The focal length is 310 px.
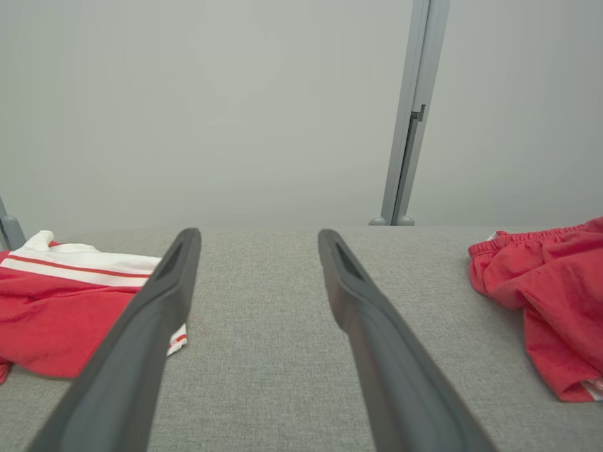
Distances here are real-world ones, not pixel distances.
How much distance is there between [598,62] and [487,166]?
0.28m

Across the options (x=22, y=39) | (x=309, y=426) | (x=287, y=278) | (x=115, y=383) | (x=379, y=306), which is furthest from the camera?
(x=22, y=39)

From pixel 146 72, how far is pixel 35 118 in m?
0.28

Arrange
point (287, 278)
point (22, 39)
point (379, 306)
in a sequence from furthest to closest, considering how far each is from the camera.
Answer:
point (22, 39)
point (287, 278)
point (379, 306)

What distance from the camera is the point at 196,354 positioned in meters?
0.24

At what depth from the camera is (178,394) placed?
207 millimetres

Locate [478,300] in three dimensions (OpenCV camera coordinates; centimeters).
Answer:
(16.6, 7.1, 30.8)

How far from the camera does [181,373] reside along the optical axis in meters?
0.22

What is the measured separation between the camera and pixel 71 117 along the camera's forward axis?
60.5cm

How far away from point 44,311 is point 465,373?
1.073 ft

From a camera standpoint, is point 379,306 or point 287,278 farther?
point 287,278

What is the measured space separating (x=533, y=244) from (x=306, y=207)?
0.49m

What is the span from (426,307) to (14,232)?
3.210ft

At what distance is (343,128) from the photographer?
0.66 metres

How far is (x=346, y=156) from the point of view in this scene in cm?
68.6

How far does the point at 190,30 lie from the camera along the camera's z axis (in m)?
0.55

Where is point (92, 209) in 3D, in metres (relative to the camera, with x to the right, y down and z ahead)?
(-0.522, -0.041, 0.709)

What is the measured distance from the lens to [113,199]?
2.294ft

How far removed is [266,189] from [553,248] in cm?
54.1

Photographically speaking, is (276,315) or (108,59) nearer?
(276,315)

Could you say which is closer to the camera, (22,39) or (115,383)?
(115,383)

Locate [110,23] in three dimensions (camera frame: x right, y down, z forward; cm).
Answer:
(-36.6, -39.3, 53.4)

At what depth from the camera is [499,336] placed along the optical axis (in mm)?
268
